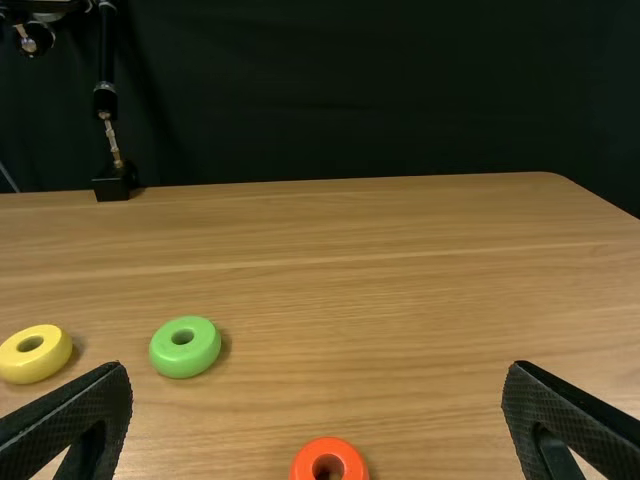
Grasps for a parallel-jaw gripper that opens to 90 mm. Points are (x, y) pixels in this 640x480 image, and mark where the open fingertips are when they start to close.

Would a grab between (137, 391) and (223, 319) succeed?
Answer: Yes

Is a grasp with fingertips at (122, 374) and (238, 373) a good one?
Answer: No

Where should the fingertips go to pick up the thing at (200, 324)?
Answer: [[138, 368], [234, 338]]

